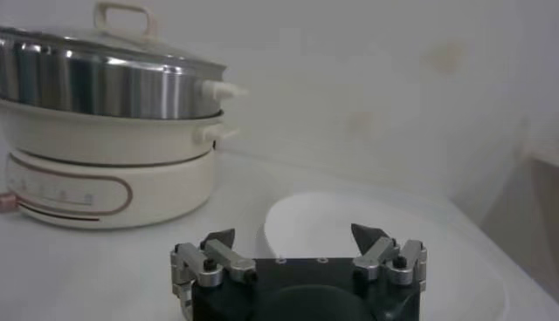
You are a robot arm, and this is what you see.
(1) Please tell me the depth of the surface at (515, 41) as seen from the camera. In inches, please. Return JSON.
Solution: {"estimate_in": 24.1}
(2) Find out if the surface at (133, 73) is farther than 7 in from the camera
Return JSON.
Solution: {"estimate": true}
(3) Is the surface at (137, 306) less than 6 in out from the lens? Return JSON.
Solution: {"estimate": false}
(4) The surface at (69, 55) is how far from the surface at (100, 100), in inches? Return JSON.
Solution: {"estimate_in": 1.9}
(5) What's the distance from my viewpoint to the surface at (114, 271), in inches? Return JSON.
Solution: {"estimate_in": 12.0}
(6) Depth of the surface at (100, 100) from the viewer, in inches? Return JSON.
Solution: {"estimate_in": 11.9}
